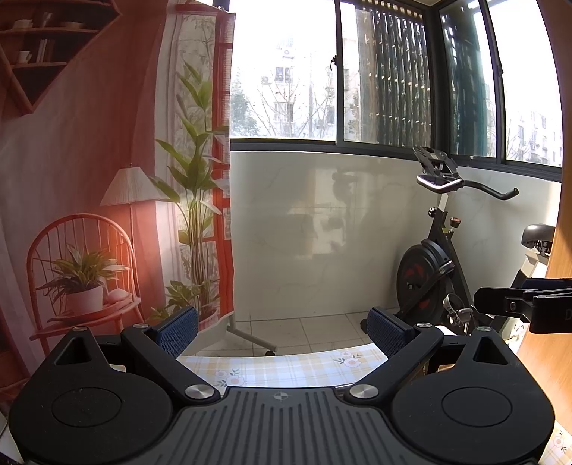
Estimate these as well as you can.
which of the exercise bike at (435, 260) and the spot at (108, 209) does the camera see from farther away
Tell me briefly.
the exercise bike at (435, 260)

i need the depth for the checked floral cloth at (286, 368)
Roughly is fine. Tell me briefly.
Roughly 22in from the viewpoint.

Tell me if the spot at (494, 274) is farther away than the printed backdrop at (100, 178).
Yes.

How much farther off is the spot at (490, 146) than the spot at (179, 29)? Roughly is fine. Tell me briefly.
The spot at (490, 146) is 16in farther back.

